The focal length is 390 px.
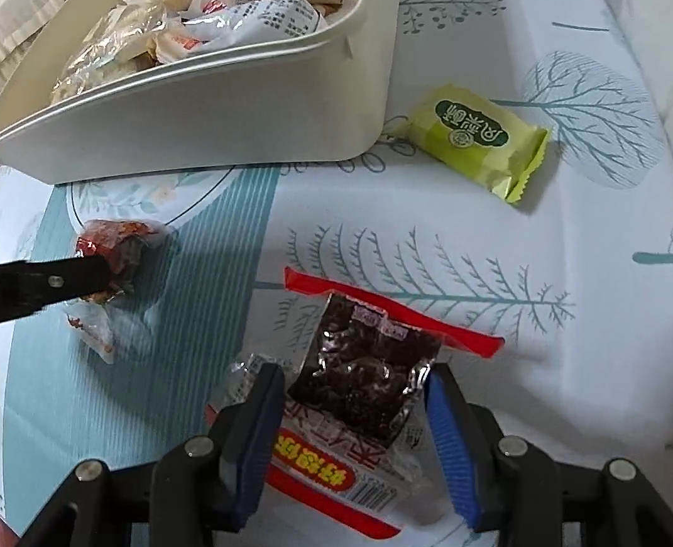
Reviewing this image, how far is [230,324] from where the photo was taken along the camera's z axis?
0.187 m

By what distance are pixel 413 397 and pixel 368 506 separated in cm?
4.5

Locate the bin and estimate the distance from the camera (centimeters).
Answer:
(227, 116), 15.8 centimeters

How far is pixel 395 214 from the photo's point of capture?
0.182m

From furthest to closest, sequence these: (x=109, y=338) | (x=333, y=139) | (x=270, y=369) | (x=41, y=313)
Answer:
(x=41, y=313) > (x=109, y=338) > (x=333, y=139) > (x=270, y=369)

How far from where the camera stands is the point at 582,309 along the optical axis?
147 millimetres

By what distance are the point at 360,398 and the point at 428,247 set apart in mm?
84

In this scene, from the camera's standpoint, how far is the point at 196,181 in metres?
0.219

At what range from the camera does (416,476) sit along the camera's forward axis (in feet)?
0.387

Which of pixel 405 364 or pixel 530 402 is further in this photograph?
pixel 530 402

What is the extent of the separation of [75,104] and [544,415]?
0.264 meters

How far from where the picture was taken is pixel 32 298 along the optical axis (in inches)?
4.26

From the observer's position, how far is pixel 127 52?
0.744 feet

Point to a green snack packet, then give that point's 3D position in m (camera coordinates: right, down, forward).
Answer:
[479,141], at (0.066, -0.062, 0.165)

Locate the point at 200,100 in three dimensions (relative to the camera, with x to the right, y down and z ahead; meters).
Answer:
(-0.059, -0.074, 0.146)

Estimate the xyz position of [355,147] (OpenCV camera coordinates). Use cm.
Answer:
(0.9, -6.0, 17.8)

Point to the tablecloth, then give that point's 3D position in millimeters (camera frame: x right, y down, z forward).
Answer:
(572, 280), at (107, 3, 152)

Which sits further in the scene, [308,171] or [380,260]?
[308,171]

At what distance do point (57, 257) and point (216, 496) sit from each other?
26.7 cm

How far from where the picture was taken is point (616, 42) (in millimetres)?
178
